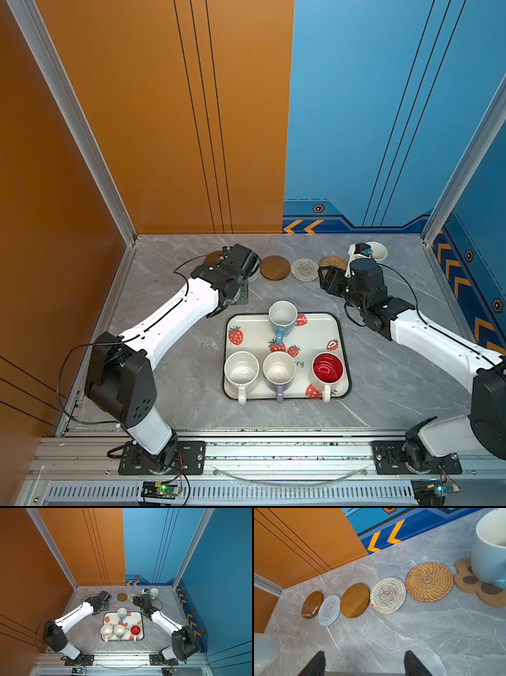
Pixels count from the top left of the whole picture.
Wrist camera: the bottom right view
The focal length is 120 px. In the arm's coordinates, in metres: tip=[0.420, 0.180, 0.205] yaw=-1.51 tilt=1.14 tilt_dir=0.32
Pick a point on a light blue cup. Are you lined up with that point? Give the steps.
Light blue cup: at (502, 551)
Where the gripper would land if lowered straight down: (412, 667)
Gap right in the image ~ 0.162 m
Gap up in the image ~ 0.114 m
Image right, in the arm's axes = (cos(yaw), sin(yaw)) = (cos(-1.51), sin(-1.51)) = (0.061, -0.998)
Image up, in the arm's axes = (-sin(yaw), cos(yaw)) = (0.998, 0.061)
Move = gap right * image right + gap up * image up = 0.162 * (0.061, -0.998) + 0.114 * (0.998, 0.061) = (0.124, -0.155) m
Target = tip + move = (0.420, 0.180) + (0.124, -0.155) = (0.544, 0.025) m
Distance to move = sqrt(0.124**2 + (-0.155)**2) = 0.198 m
Lined up (within 0.02 m)? 0.198 >= 0.02, so no
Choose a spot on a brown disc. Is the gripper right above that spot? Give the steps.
Brown disc: at (312, 605)
Where the gripper would land if lowered straight down: (412, 667)
Gap right in the image ~ -0.335 m
Gap up in the image ~ 0.206 m
Image right, in the arm's axes = (cos(yaw), sin(yaw)) = (cos(-1.51), sin(-1.51)) = (0.061, -0.998)
Image up, in the arm's axes = (-sin(yaw), cos(yaw)) = (0.998, 0.061)
Move = gap right * image right + gap up * image up = -0.335 * (0.061, -0.998) + 0.206 * (0.998, 0.061) = (0.185, 0.347) m
Target = tip + move = (0.420, 0.180) + (0.185, 0.347) = (0.605, 0.527) m
Distance to move = sqrt(0.185**2 + 0.347**2) = 0.393 m
Lined up (within 0.02 m)? 0.393 >= 0.02, so no
